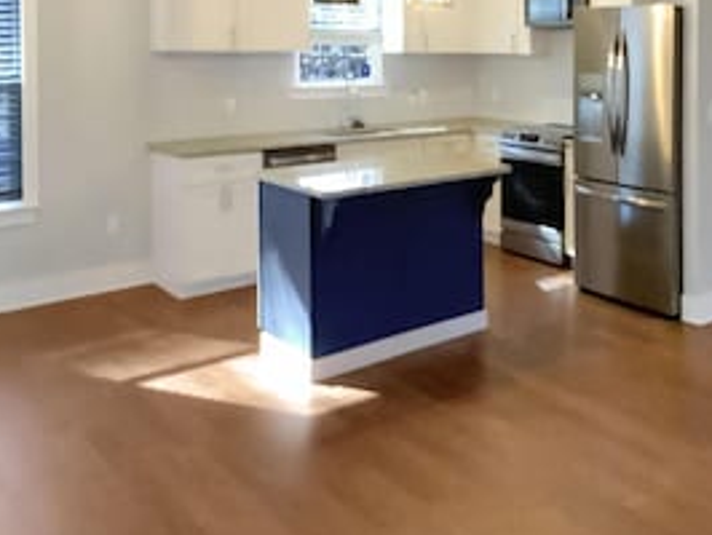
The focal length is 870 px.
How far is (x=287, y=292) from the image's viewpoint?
4.38 metres

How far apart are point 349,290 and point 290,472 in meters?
1.10

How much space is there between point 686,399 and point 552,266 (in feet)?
7.67

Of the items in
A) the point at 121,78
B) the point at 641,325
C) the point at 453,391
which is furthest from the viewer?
the point at 121,78

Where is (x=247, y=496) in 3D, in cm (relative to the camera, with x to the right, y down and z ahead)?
(-36, 79, 331)

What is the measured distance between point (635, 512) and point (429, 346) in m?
1.79

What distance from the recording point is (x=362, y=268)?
4361mm

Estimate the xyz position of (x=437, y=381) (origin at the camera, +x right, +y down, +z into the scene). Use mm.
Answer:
(405, 525, 4222)

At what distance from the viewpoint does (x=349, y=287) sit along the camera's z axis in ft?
14.2

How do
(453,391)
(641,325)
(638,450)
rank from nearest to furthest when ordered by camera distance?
1. (638,450)
2. (453,391)
3. (641,325)

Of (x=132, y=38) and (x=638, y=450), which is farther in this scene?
(x=132, y=38)

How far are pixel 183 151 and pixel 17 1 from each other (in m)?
1.29

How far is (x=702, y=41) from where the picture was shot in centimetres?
459

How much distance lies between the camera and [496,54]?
697cm

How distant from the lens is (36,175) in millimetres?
5564

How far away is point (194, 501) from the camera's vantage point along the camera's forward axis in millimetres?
3296

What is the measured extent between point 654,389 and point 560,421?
59 cm

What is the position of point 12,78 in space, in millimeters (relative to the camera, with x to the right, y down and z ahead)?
(-2021, -1157, 5454)

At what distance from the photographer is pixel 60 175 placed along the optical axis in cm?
565

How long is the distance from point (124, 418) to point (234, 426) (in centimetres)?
49

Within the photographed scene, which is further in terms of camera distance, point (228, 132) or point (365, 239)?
point (228, 132)

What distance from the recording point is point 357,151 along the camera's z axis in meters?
6.19

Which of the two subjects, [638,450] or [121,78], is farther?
[121,78]
